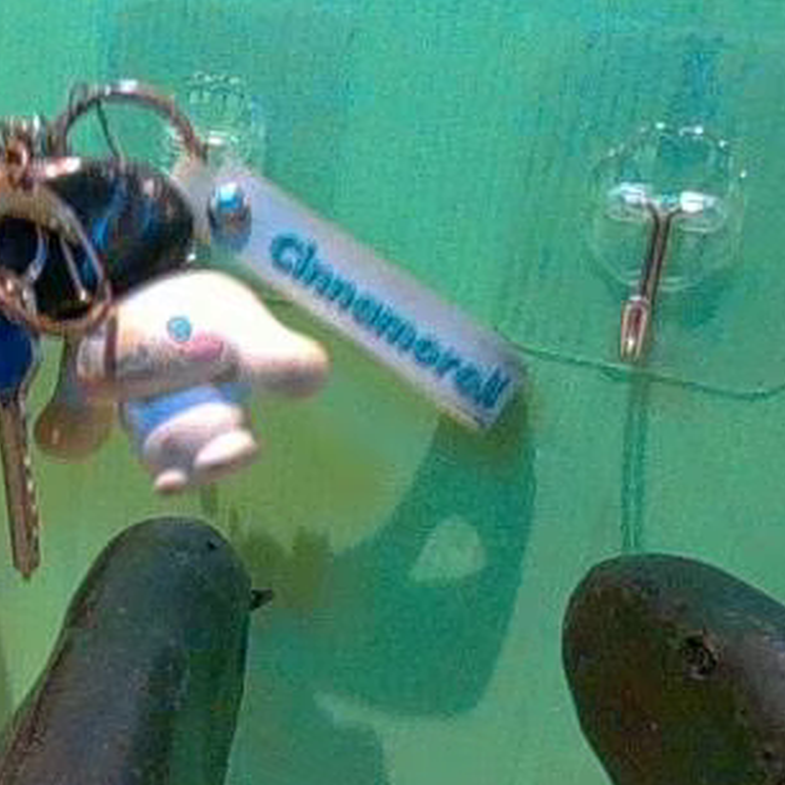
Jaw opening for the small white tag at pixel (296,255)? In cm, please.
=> Probably around 1.4 cm.
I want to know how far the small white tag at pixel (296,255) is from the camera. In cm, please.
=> I'd estimate 17.8 cm.
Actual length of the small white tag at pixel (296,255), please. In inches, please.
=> It's about 2.8 in long.
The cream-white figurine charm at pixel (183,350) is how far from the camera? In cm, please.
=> Around 16.8 cm.
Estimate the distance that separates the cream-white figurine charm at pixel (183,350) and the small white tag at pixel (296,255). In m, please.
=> I get 0.027 m.
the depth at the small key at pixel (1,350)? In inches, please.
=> That's 6.5 in.
